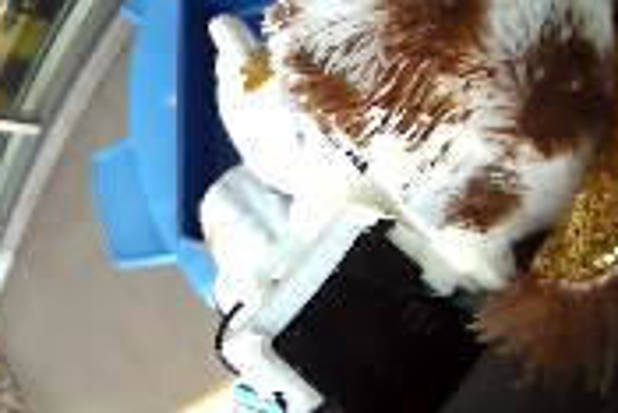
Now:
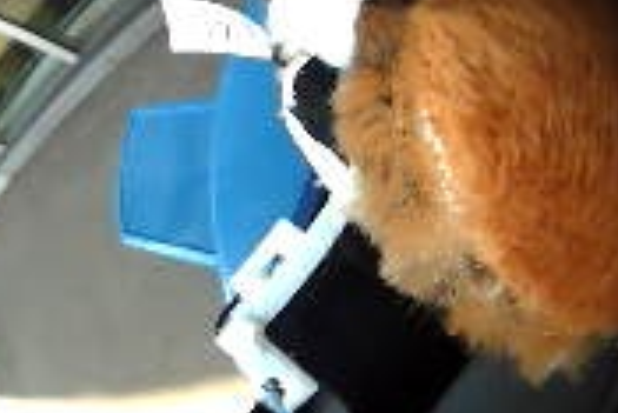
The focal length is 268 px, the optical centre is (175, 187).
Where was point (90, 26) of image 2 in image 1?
[41, 96]
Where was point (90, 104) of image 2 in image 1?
[62, 163]
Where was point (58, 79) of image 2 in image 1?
[29, 151]
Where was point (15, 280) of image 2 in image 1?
[47, 345]
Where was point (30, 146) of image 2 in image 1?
[22, 218]
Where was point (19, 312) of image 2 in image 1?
[60, 374]
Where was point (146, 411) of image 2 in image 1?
out of view
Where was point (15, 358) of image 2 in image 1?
out of view
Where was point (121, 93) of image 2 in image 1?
[86, 146]
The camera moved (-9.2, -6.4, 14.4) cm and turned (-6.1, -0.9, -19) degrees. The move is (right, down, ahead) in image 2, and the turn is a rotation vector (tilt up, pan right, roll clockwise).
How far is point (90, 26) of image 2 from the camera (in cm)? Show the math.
Same point in image 1: (41, 96)
Lens distortion: too large to triangulate
Depth by eye ≈ 142.1 cm
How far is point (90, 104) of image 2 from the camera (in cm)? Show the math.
Same point in image 1: (62, 163)
Lens distortion: small
Corrected for the turn = (62, 163) rotated by (6.1, 0.9, 19) degrees = (83, 99)
Shift in x = 83 - 90 = -7 px, too small to triangulate
Depth by eye ≈ 175.7 cm
